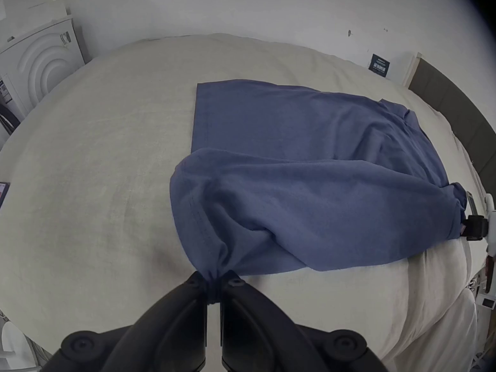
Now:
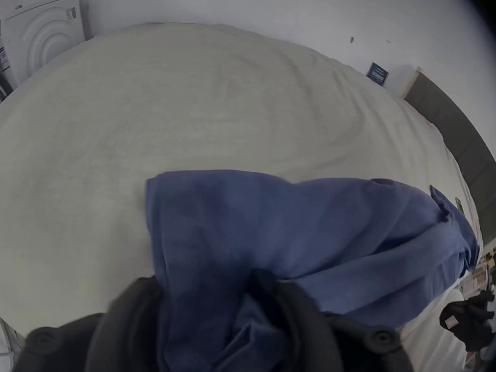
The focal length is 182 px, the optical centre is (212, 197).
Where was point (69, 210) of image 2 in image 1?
[98, 263]
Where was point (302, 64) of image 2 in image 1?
[303, 73]
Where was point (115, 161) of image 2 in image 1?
[133, 216]
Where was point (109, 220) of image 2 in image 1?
[136, 273]
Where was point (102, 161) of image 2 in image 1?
[120, 216]
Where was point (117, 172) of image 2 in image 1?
[136, 228]
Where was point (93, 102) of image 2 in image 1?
[101, 148]
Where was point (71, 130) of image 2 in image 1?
[85, 180]
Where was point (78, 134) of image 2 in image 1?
[93, 185]
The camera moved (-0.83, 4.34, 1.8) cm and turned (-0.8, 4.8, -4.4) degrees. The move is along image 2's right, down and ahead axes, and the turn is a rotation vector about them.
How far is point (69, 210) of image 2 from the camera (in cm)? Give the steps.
Match in image 1: (98, 263)
Lens distortion: too large to triangulate
Depth ≈ 12.2 cm
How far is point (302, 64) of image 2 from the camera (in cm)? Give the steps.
Match in image 1: (303, 73)
Lens distortion: too large to triangulate
Depth ≈ 36.2 cm
